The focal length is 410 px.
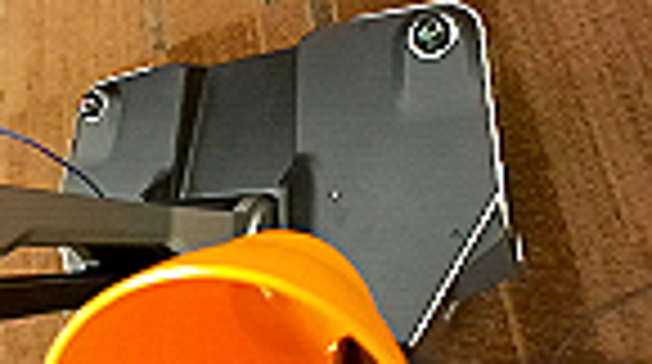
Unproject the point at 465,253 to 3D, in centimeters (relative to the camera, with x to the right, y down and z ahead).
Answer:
(14.0, 7.3, 41.7)

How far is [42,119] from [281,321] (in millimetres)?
1210

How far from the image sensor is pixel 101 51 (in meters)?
1.044

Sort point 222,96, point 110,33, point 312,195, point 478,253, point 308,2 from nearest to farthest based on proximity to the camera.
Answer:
point 478,253 < point 312,195 < point 222,96 < point 308,2 < point 110,33

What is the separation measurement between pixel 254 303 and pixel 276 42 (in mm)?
776

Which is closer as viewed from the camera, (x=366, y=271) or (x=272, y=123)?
(x=366, y=271)

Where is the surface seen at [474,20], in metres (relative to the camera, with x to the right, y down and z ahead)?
(0.171, -0.188, 0.474)

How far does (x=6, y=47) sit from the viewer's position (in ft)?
3.918

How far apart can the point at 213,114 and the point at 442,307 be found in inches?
15.88

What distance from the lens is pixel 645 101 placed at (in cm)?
63.6

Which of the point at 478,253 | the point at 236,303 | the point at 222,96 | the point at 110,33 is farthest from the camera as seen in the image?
the point at 110,33

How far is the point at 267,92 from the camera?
565 millimetres

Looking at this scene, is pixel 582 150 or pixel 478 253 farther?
pixel 582 150

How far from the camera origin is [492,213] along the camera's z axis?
42.0 cm

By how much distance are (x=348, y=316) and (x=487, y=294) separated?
0.632 m

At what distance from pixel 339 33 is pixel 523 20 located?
0.381 metres

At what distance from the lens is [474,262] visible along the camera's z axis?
1.363 feet

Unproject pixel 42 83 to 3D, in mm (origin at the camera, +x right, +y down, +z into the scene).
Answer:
(-799, -280, 1108)

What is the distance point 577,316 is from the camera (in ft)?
2.076

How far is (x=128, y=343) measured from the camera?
0.438 ft

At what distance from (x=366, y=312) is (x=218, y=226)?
13.68 inches

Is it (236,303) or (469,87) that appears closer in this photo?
(236,303)

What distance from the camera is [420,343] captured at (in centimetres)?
40.5
